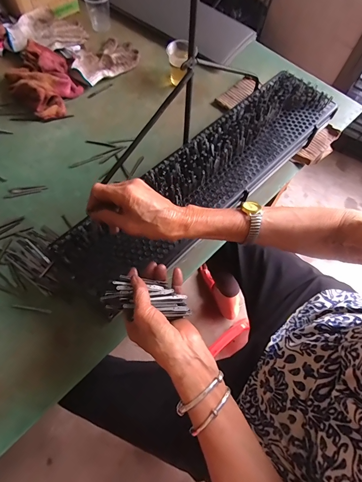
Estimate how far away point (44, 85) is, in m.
0.617
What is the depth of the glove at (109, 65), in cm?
68.9
